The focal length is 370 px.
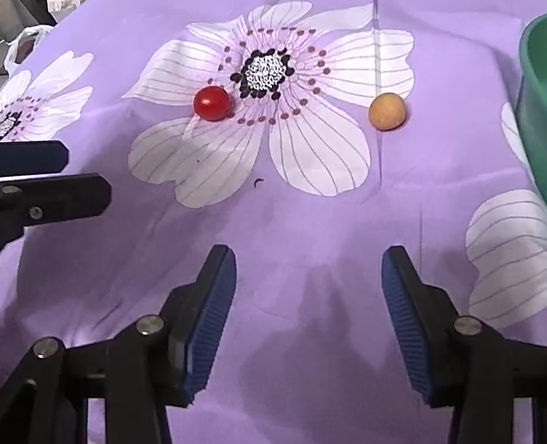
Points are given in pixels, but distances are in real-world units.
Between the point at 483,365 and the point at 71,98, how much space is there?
0.40 metres

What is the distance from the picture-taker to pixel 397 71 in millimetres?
245

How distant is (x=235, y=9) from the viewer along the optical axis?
35.0cm

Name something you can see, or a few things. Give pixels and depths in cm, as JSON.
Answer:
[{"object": "purple cloth", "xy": [311, 249], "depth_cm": 20.3}]

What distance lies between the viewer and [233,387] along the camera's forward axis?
0.491 ft

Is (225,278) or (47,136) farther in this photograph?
(47,136)

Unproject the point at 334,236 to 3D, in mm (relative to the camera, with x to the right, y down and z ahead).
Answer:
(34, 8, 206)

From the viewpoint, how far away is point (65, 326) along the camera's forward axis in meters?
0.17

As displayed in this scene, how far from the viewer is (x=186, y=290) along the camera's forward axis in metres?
0.10

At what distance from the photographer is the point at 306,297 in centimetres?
18.6

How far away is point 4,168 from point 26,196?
0.07 metres

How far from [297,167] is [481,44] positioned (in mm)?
182

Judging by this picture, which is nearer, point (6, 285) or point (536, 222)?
point (536, 222)

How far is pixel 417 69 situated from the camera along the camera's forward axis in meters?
0.24

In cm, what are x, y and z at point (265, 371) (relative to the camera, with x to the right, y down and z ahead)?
(-0.5, 6.7, 15.6)

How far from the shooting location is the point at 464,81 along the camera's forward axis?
0.727 feet

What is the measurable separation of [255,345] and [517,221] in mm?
143
